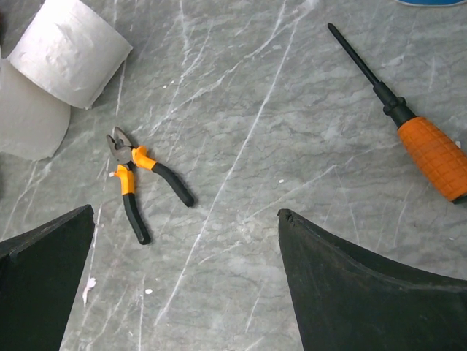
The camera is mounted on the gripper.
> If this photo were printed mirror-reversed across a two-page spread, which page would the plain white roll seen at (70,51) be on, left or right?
right
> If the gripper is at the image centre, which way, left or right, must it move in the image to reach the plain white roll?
left
